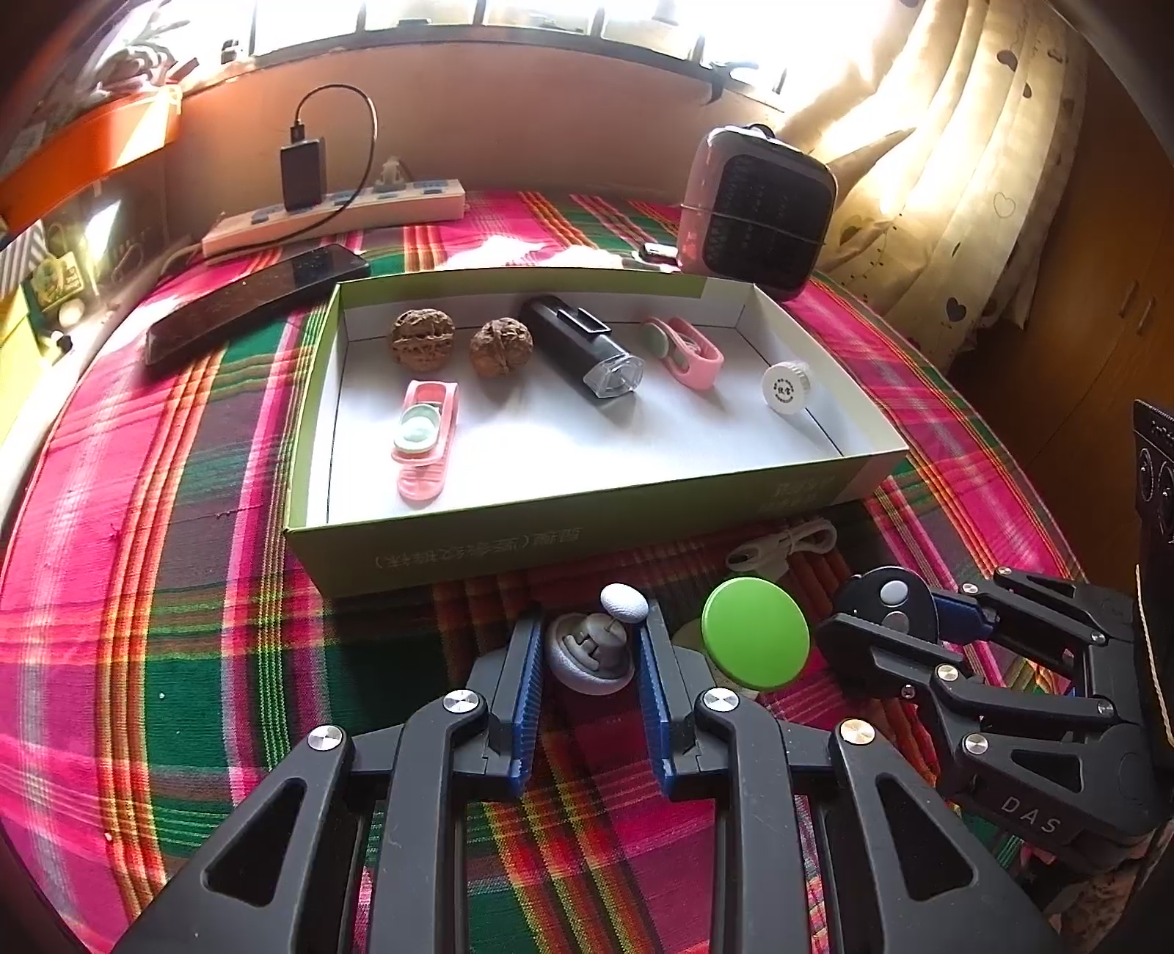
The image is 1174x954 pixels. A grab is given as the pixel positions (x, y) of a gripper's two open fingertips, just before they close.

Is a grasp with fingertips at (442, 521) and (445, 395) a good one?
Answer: Yes

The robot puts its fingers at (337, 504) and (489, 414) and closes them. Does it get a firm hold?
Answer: No

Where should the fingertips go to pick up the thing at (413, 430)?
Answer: [[377, 449], [481, 451]]

